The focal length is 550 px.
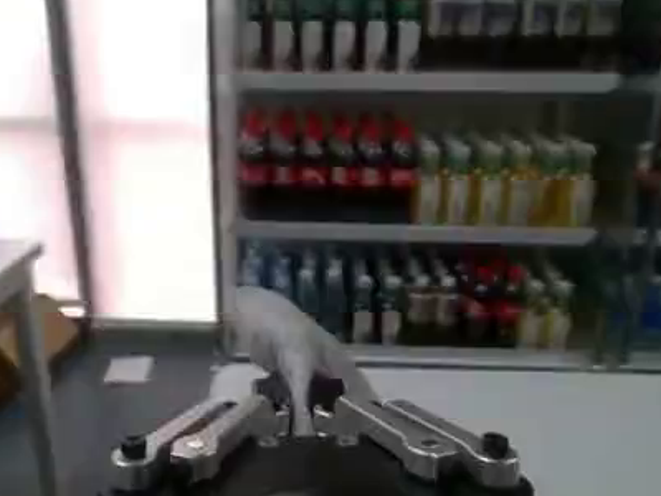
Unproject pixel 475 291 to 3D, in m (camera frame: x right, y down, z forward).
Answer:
(0.356, 0.110, 1.420)

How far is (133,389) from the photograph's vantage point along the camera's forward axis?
5.859 ft

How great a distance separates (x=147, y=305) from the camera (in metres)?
2.059

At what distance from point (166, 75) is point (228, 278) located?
0.833 m

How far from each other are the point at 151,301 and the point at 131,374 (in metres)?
0.306

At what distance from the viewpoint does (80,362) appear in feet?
6.244

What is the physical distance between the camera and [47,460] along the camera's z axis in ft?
3.550

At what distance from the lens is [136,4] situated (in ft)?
5.652

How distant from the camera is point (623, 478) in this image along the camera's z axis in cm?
49.8

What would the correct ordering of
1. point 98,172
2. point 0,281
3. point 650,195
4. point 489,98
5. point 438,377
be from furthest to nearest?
point 98,172
point 489,98
point 650,195
point 0,281
point 438,377

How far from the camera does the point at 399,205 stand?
4.610ft

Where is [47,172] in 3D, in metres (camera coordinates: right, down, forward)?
(-1.037, -0.276, 1.885)

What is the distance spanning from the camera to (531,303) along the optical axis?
1447 mm

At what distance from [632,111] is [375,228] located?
62.6 centimetres

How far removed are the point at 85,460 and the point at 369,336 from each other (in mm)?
878

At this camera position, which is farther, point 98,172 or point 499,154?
point 98,172

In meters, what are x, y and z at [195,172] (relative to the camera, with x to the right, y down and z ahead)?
(-0.482, -0.267, 1.902)

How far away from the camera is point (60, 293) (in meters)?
2.033

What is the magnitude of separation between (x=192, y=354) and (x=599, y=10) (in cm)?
161.7

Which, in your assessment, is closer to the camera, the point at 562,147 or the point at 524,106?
the point at 562,147

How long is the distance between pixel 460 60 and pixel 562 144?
12.79 inches

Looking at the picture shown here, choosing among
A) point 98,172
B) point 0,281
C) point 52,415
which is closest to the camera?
point 0,281

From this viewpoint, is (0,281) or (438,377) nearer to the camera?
(438,377)
